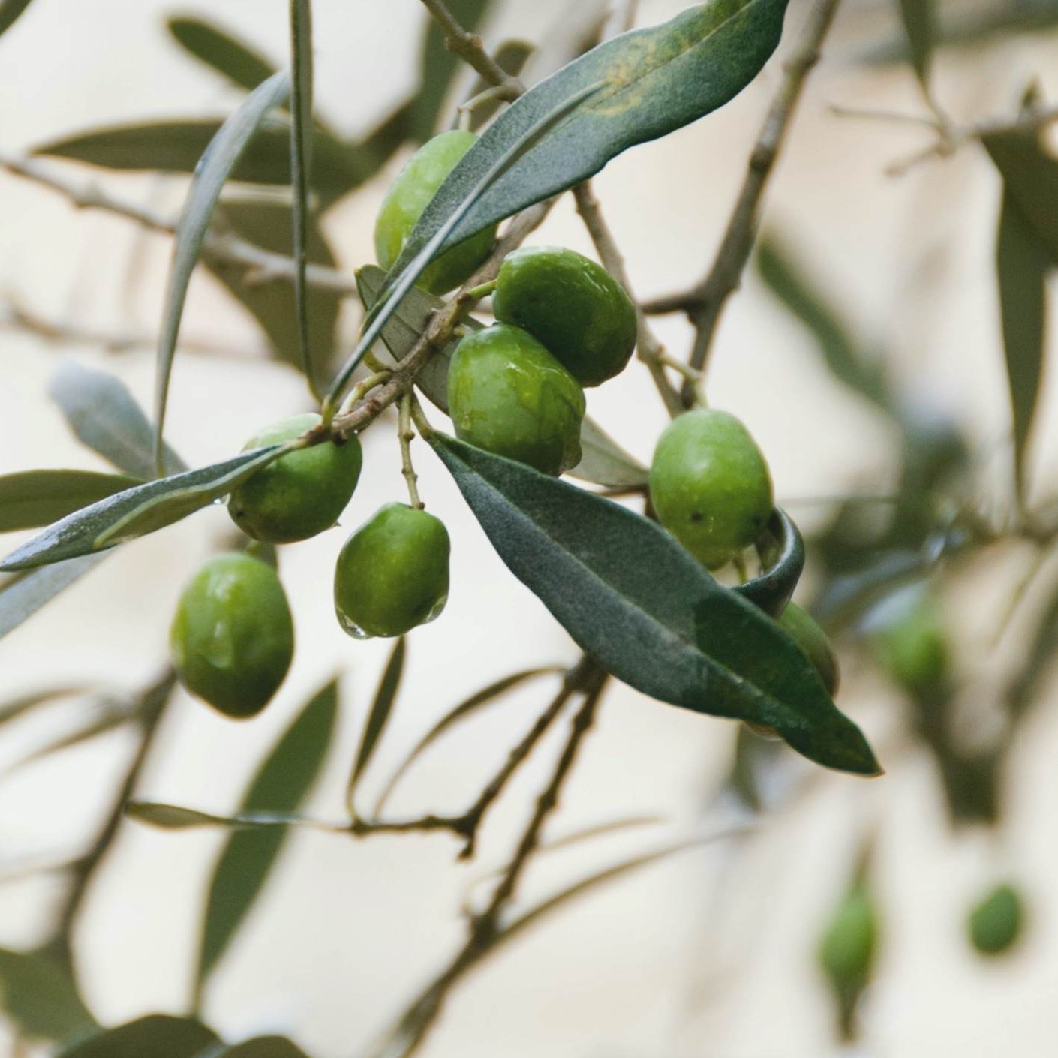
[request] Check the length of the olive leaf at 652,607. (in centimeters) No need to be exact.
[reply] Roughly 5 cm
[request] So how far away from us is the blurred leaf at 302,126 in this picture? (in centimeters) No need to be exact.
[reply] Roughly 22 cm
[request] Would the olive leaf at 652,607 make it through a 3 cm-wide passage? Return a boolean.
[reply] True
